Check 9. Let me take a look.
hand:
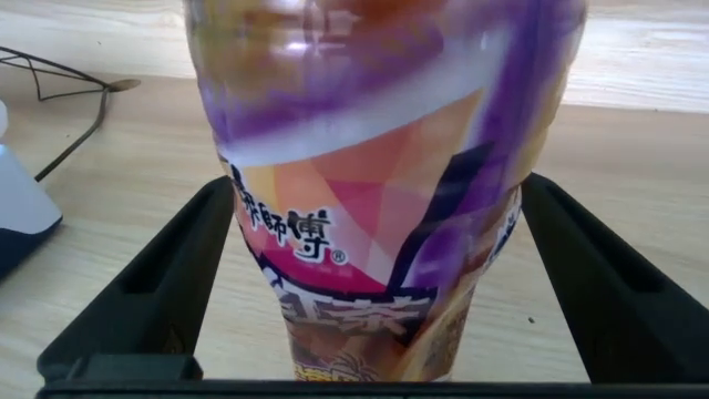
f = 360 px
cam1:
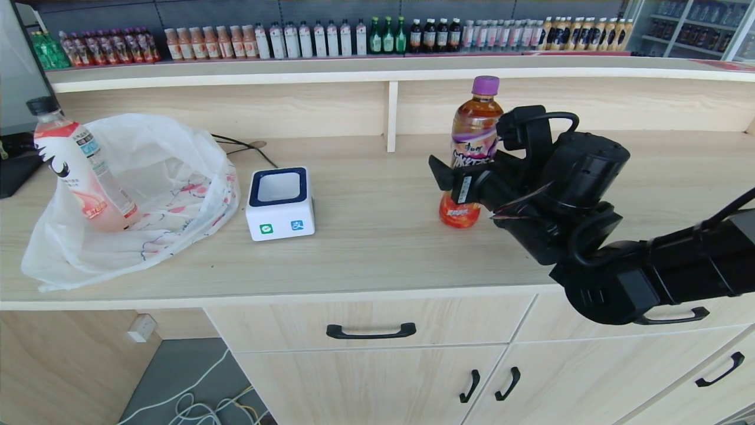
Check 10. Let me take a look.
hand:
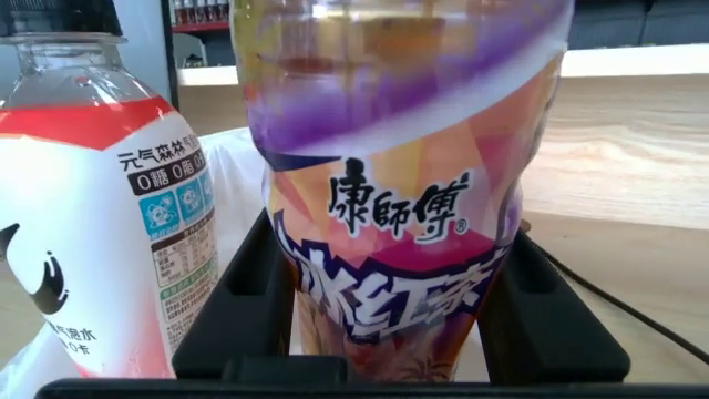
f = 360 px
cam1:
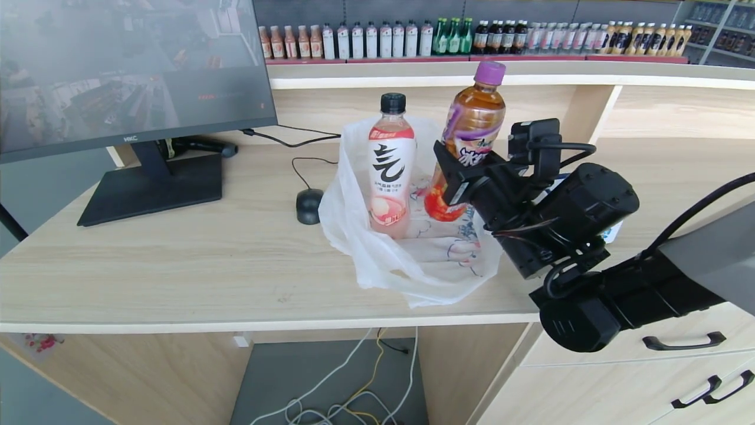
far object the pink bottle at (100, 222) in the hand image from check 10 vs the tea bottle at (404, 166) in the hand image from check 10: The pink bottle
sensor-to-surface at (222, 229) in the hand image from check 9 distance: 0.11 m
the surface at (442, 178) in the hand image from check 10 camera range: 0.06 m
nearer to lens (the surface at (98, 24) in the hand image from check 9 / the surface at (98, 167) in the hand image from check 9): The surface at (98, 167) in the hand image from check 9
